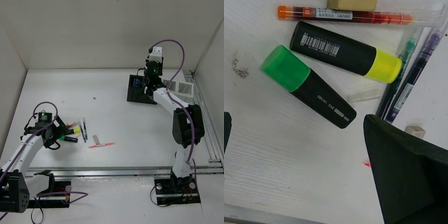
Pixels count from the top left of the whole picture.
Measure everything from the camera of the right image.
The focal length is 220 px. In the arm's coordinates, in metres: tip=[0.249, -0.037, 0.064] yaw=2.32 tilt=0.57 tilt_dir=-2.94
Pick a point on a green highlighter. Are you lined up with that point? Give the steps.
Green highlighter: pixel (308, 87)
Where the gripper would land: (279, 89)
Error right in the picture ≈ 0.021 m
Error up in the picture ≈ 0.006 m
Picture right, in the arm's axes = (cos(yaw), sin(yaw)) = (cos(2.32), sin(2.32)) = (-0.681, 0.732)
Picture up, in the arm's axes = (-sin(yaw), cos(yaw)) = (-0.732, -0.681)
Move = error right × picture right + error up × picture up = 0.021 × (-0.681, 0.732) + 0.006 × (-0.732, -0.681) = (-0.019, 0.011) m
Target = tip + move = (0.249, -0.037) + (-0.019, 0.011) = (0.230, -0.026) m
Distance to move = √((-0.019)² + 0.011²) = 0.022 m
Lined up (within 0.02 m)? 0.022 ≥ 0.02, so no
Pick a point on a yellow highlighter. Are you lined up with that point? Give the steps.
Yellow highlighter: pixel (345, 56)
Where the gripper would land: (279, 89)
Error right in the picture ≈ 0.053 m
Error up in the picture ≈ 0.030 m
Picture right, in the arm's axes = (cos(yaw), sin(yaw)) = (cos(2.32), sin(2.32)) = (-0.681, 0.732)
Picture up, in the arm's axes = (-sin(yaw), cos(yaw)) = (-0.732, -0.681)
Move = error right × picture right + error up × picture up = 0.053 × (-0.681, 0.732) + 0.030 × (-0.732, -0.681) = (-0.058, 0.018) m
Target = tip + move = (0.249, -0.037) + (-0.058, 0.018) = (0.191, -0.019) m
Distance to move = √((-0.058)² + 0.018²) = 0.061 m
Lined up (within 0.02 m)? 0.061 ≥ 0.02, so no
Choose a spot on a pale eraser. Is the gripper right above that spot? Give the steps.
Pale eraser: pixel (351, 1)
Where the gripper would land: (279, 89)
Error right in the picture ≈ 0.051 m
Error up in the picture ≈ 0.073 m
Picture right, in the arm's axes = (cos(yaw), sin(yaw)) = (cos(2.32), sin(2.32)) = (-0.681, 0.732)
Picture up, in the arm's axes = (-sin(yaw), cos(yaw)) = (-0.732, -0.681)
Move = error right × picture right + error up × picture up = 0.051 × (-0.681, 0.732) + 0.073 × (-0.732, -0.681) = (-0.088, -0.012) m
Target = tip + move = (0.249, -0.037) + (-0.088, -0.012) = (0.161, -0.049) m
Distance to move = √((-0.088)² + (-0.012)²) = 0.089 m
Lined up (within 0.02 m)? 0.089 ≥ 0.02, so no
